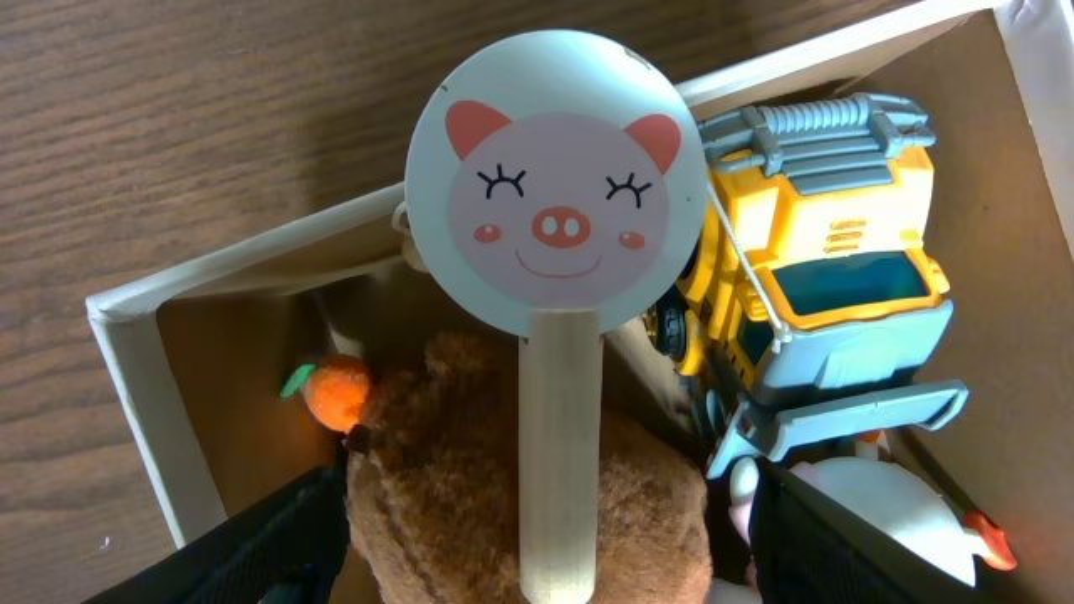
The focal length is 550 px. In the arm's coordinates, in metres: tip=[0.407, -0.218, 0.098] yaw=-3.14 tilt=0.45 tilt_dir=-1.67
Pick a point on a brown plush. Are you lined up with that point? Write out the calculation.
Brown plush: at (433, 467)
Where the gripper would land: (535, 491)
Error right in the image ≈ -0.022 m
Error up in the image ≈ -0.005 m, after correcting for the viewing angle (in raw pixels, the point is above the landing spot)
Image right, in the arm's axes = (cos(yaw), sin(yaw)) = (cos(-3.14), sin(-3.14)) = (-1.000, -0.002)
Image up, in the arm's axes = (-sin(yaw), cos(yaw)) = (0.002, -1.000)
Move = error right · image right + error up · image up = -0.022 · (-1.000, -0.002) + (-0.005) · (0.002, -1.000) = (0.022, 0.005) m
Goal = tip + move = (0.407, -0.218) + (0.022, 0.005) = (0.429, -0.213) m
Length of the move = √(0.022² + 0.005²) = 0.023 m
Lined up (within 0.02 m)? 0.023 ≥ 0.02, so no
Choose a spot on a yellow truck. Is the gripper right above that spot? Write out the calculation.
Yellow truck: at (802, 312)
Where the gripper would land: (535, 491)
Error right in the image ≈ 0.058 m
Error up in the image ≈ 0.032 m
Image right, in the arm's axes = (cos(yaw), sin(yaw)) = (cos(-3.14), sin(-3.14)) = (-1.000, -0.002)
Image up, in the arm's axes = (-sin(yaw), cos(yaw)) = (0.002, -1.000)
Move = error right · image right + error up · image up = 0.058 · (-1.000, -0.002) + 0.032 · (0.002, -1.000) = (-0.058, -0.032) m
Goal = tip + move = (0.407, -0.218) + (-0.058, -0.032) = (0.349, -0.250) m
Length of the move = √((-0.058)² + (-0.032)²) = 0.066 m
Lined up (within 0.02 m)? 0.066 ≥ 0.02, so no
